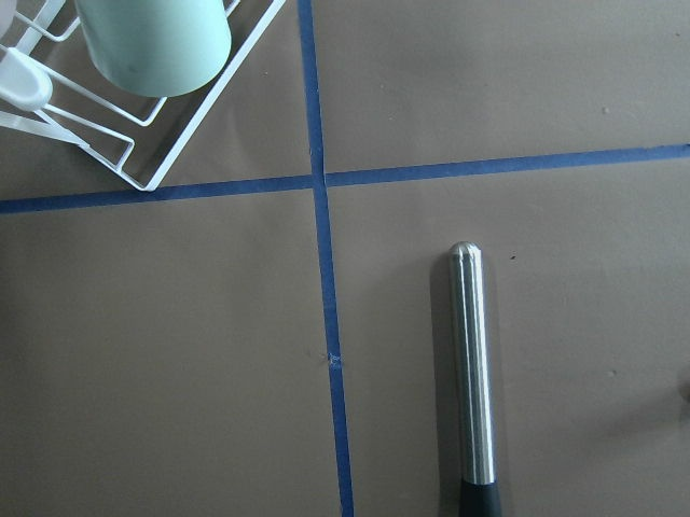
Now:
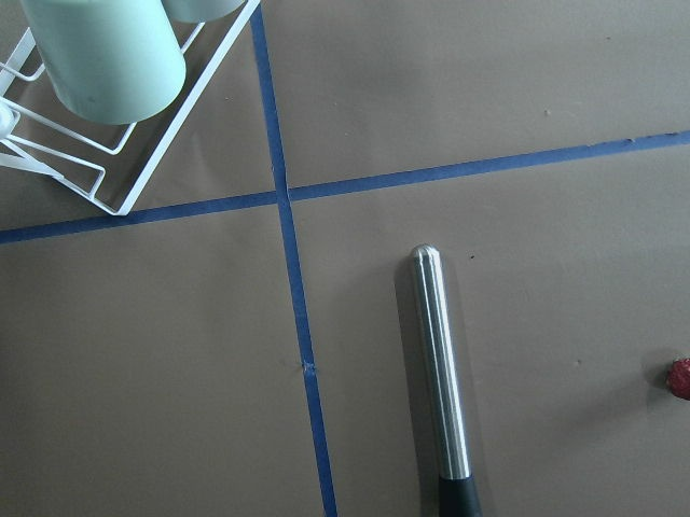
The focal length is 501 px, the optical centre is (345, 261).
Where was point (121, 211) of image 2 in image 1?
[148, 187]
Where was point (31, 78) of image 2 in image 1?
[60, 38]
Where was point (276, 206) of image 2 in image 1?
[311, 191]
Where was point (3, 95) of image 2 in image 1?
[30, 54]
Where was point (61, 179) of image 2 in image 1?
[88, 149]
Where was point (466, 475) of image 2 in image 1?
[490, 480]
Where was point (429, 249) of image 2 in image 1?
[470, 247]
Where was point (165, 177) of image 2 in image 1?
[196, 153]
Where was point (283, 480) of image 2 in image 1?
[301, 473]
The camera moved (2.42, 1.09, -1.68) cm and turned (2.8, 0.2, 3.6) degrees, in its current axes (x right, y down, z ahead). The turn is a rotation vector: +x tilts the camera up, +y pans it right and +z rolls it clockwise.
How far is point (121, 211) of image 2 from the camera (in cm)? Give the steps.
Same point in image 1: (148, 187)
Lens distortion: small
Corrected for the turn = (148, 187) rotated by (-2.8, -0.2, -3.6) degrees = (144, 224)
Parallax in x = 144 - 121 = 23 px
Pixels from centre = 144 - 345 = -201 px
Depth = (focal length * move right - pixels from centre * move ahead) / parallax = (501 * 2.42 - (-201) * (-1.68)) / 23 = (1212.42 - 337.68) / 23 = 874.74 / 23 = 38.0 cm
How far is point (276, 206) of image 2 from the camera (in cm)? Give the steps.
Same point in image 1: (311, 191)
Lens distortion: small
Corrected for the turn = (311, 191) rotated by (-2.8, -0.2, -3.6) degrees = (306, 218)
Parallax in x = 306 - 276 = 30 px
Pixels from centre = 306 - 345 = -39 px
Depth = (focal length * move right - pixels from centre * move ahead) / parallax = (501 * 2.42 - (-39) * (-1.68)) / 30 = (1212.42 - 65.52) / 30 = 1146.9 / 30 = 38.2 cm
